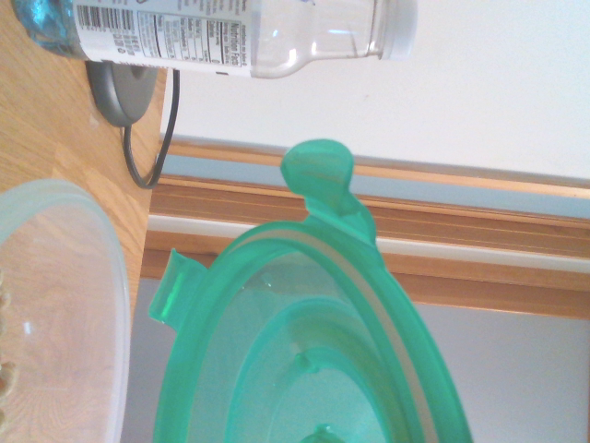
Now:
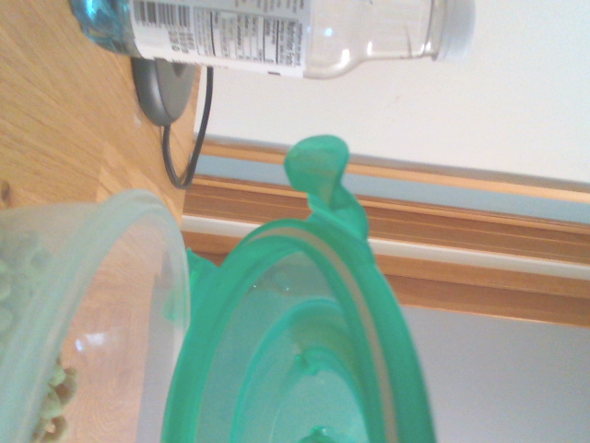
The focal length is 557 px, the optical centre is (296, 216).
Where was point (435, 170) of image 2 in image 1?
[408, 166]
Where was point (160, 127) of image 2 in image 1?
[121, 128]
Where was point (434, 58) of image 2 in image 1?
[380, 57]
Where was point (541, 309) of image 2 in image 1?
[520, 301]
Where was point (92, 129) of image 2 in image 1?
[43, 132]
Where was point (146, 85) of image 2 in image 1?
[102, 87]
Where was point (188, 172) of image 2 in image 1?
[154, 171]
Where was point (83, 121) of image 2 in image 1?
[33, 124]
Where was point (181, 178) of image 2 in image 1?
[146, 178]
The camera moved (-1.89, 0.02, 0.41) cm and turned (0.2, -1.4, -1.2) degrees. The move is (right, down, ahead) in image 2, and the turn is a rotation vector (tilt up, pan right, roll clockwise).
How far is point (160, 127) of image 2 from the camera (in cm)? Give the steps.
Match in image 1: (121, 128)
Lens distortion: small
Corrected for the turn = (121, 128) rotated by (-0.2, 1.4, 1.2) degrees = (138, 127)
Parallax in x = 138 - 160 = -22 px
Pixels from centre = 138 - 296 = -158 px
Depth = (focal length · move right - pixels from centre · move ahead) / parallax = (557 · (-1.89) - (-158) · 0.41) / (-22) = (-1052.73 - (-64.78)) / (-22) = -987.95 / (-22) = 44.9 cm
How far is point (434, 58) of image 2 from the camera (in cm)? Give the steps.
Match in image 1: (380, 57)
Lens distortion: small
Corrected for the turn = (380, 57) rotated by (-0.2, 1.4, 1.2) degrees = (397, 60)
Parallax in x = 397 - 434 = -37 px
Pixels from centre = 397 - 296 = 101 px
Depth = (focal length · move right - pixels from centre · move ahead) / parallax = (557 · (-1.89) - 101 · 0.41) / (-37) = (-1052.73 - 41.41) / (-37) = -1094.14 / (-37) = 29.6 cm
